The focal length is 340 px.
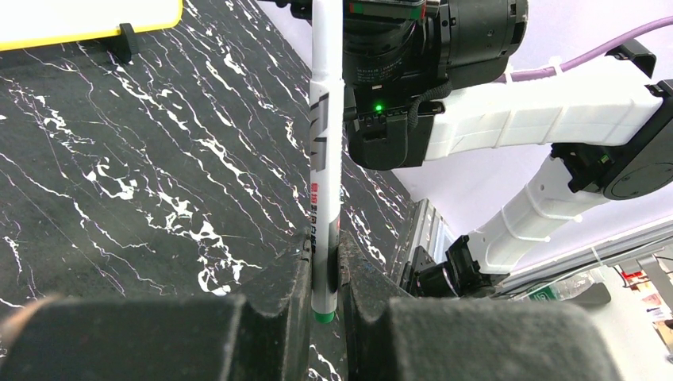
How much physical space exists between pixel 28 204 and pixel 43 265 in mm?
49

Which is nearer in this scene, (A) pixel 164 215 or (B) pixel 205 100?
(A) pixel 164 215

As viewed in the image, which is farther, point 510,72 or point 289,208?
point 289,208

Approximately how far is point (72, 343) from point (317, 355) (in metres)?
0.383

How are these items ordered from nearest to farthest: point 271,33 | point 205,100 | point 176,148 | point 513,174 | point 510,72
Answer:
point 510,72 → point 176,148 → point 205,100 → point 271,33 → point 513,174

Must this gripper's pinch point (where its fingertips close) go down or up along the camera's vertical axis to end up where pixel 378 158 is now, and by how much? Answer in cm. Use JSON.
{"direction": "up", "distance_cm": 4.5}

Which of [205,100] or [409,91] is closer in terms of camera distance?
[409,91]

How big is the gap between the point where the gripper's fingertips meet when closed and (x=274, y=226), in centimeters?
28.6

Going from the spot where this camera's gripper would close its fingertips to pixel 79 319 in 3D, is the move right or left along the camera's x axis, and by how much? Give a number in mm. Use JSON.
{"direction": "left", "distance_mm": 22}

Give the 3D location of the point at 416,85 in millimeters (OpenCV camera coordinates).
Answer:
(62, -78, 248)

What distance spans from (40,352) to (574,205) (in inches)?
18.03

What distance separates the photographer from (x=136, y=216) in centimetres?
30.6

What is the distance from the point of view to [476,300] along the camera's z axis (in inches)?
1.34

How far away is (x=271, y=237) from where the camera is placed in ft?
1.359

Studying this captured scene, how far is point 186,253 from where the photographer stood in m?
0.324

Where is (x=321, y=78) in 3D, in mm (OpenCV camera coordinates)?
(-3, -33, 97)

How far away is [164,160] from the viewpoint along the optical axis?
0.357m

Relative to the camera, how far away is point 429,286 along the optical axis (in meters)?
0.580

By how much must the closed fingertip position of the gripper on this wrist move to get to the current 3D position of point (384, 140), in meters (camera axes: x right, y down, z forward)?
(0.042, -0.057, 0.105)

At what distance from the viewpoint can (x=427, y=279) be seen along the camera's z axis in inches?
23.04

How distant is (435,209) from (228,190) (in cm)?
58.0

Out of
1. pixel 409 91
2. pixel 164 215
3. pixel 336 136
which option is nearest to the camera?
pixel 336 136

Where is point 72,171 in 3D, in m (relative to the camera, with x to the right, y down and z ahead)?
(-0.217, -0.019, 0.286)

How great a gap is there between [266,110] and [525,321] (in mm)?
544

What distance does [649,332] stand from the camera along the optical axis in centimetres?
216.2

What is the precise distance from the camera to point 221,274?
341 millimetres

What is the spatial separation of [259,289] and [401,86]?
0.207 m
